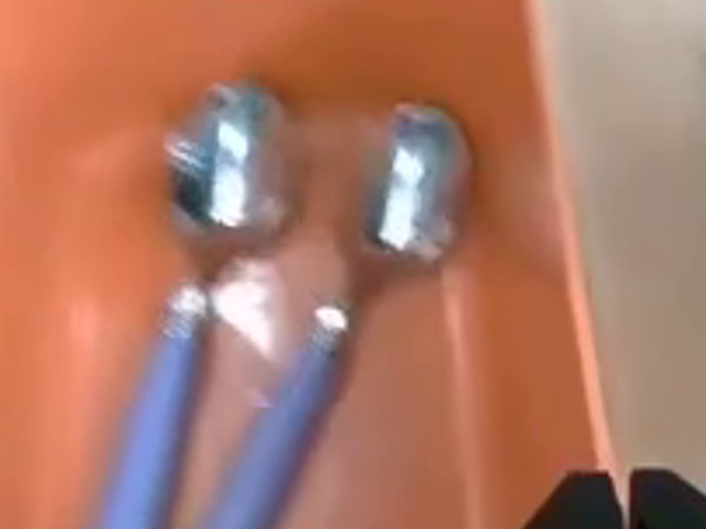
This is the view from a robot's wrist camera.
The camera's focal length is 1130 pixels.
What's the distance to the spot at pixel (119, 36) from the camera position?
[A] 138.6 centimeters [B] 32.7 centimeters [C] 67.3 centimeters [D] 285.4 centimeters
B
Which is farther out, the spot at pixel (405, 495) or the spot at pixel (700, 15)?
[A] the spot at pixel (405, 495) [B] the spot at pixel (700, 15)
B
At what distance from the camera does the spot at pixel (99, 318) appear?
[A] 16.0 centimeters [B] 130.7 centimeters [C] 65.0 centimeters [D] 32.3 centimeters
D
How far away does the spot at pixel (57, 287) sit from the point where this was shot?
[A] 9.5 centimeters [B] 32.4 centimeters [C] 17.6 centimeters [D] 59.7 centimeters
B
Guess how far the spot at pixel (140, 433) is from the lens.
[A] 15.5 centimeters [B] 8.2 centimeters [C] 4.3 centimeters [D] 29.3 centimeters
D
